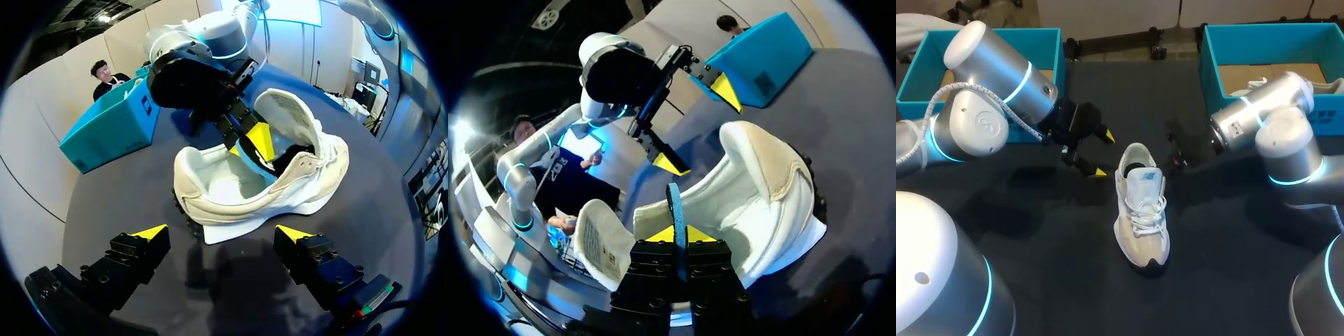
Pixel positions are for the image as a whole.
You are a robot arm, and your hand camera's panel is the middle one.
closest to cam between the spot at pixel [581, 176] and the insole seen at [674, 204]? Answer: insole seen at [674, 204]
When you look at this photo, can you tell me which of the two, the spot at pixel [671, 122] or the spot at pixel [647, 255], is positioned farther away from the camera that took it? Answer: spot at pixel [671, 122]
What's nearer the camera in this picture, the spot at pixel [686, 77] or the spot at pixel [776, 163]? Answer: spot at pixel [776, 163]
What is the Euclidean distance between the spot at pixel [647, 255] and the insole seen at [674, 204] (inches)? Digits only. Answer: 1.8
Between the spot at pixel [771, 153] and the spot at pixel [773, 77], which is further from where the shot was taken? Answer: spot at pixel [773, 77]
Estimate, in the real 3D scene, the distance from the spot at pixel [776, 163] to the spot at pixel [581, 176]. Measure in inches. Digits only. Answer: 42.0
